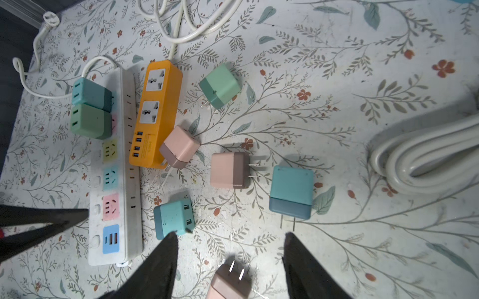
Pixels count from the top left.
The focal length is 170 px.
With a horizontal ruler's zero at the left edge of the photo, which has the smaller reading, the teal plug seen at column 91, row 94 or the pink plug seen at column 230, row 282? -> The teal plug.
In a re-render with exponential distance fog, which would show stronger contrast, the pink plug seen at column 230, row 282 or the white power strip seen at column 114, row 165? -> The pink plug.
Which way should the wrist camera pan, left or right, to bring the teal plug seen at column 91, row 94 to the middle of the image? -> Left.
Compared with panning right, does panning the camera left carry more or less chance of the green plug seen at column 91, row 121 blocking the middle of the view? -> More.
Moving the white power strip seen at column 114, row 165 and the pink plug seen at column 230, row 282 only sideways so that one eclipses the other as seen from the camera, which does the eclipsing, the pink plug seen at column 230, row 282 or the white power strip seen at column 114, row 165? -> The pink plug.
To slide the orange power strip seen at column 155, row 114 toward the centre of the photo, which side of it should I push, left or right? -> Left.
